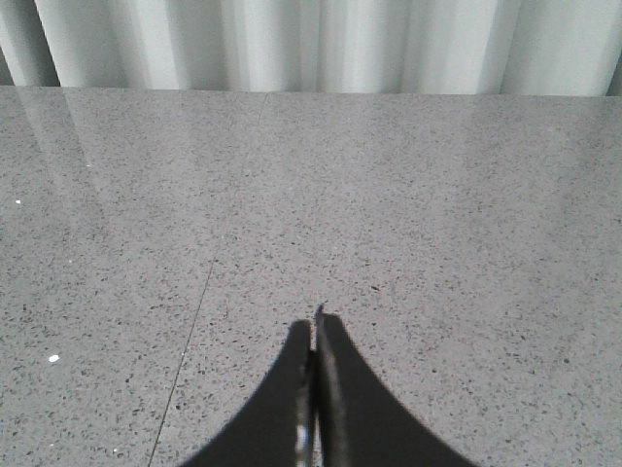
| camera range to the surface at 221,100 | 61 centimeters |
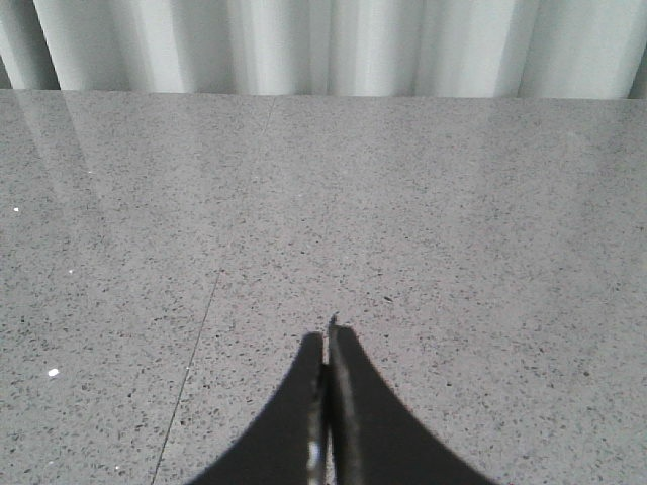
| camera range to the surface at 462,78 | 63 centimeters |
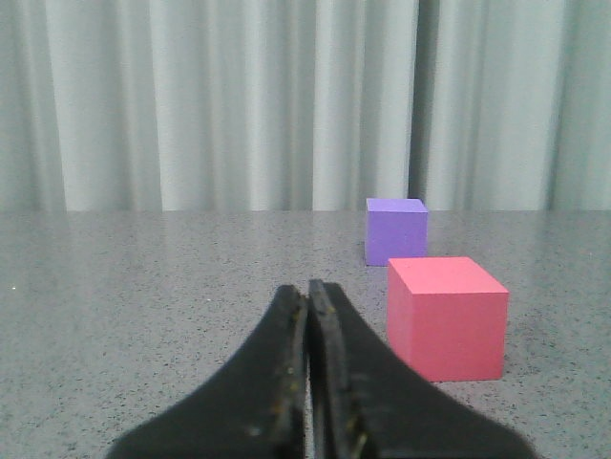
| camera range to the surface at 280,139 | 71 centimeters |
